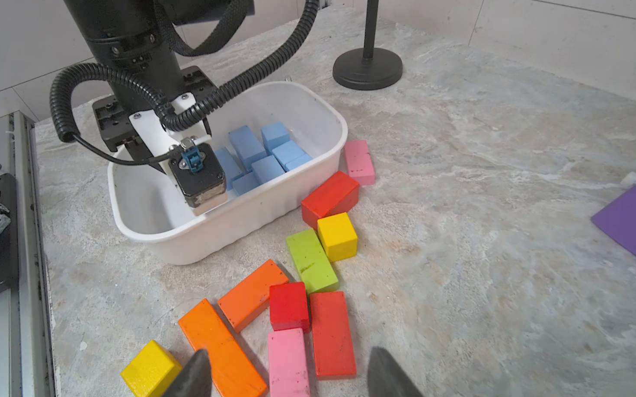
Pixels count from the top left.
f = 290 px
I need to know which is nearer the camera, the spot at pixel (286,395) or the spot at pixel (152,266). the spot at pixel (286,395)
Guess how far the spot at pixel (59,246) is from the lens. about 31.3 cm
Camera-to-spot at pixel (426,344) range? about 24.3 cm
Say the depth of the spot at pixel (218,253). about 30.0 cm
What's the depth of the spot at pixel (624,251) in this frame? about 29.1 cm
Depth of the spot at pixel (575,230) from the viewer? about 30.5 cm
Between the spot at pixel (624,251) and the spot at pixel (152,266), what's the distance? about 44.9 cm
